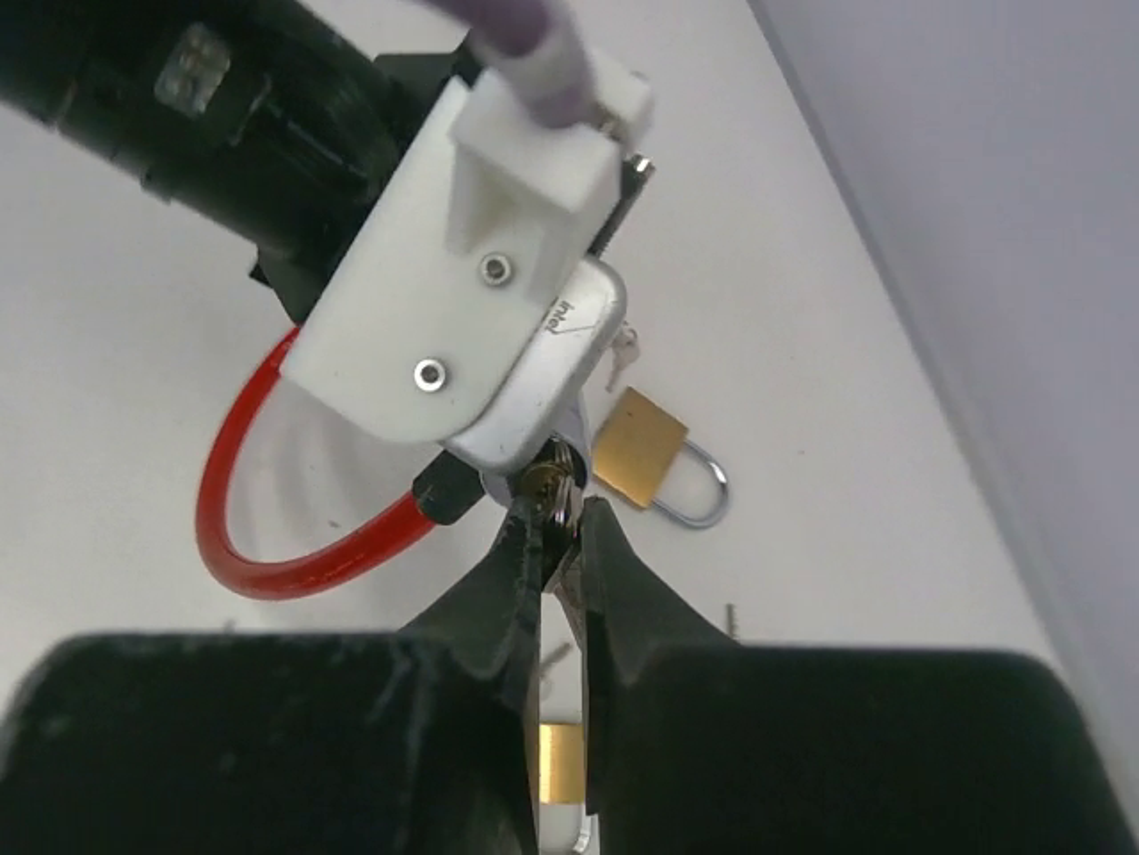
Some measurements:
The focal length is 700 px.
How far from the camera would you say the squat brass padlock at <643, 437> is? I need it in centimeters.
The depth is 44.5 cm.
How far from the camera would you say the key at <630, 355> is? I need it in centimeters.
The depth is 47.9 cm.
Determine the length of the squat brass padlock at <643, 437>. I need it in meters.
Looks like 0.101 m.
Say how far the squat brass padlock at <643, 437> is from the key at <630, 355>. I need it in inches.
Roughly 2.6 in.
